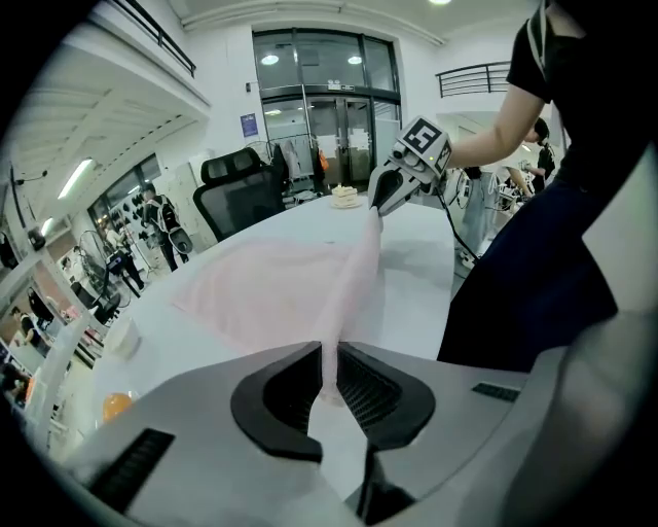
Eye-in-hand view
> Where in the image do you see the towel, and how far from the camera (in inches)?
column 298, row 289, 11 inches
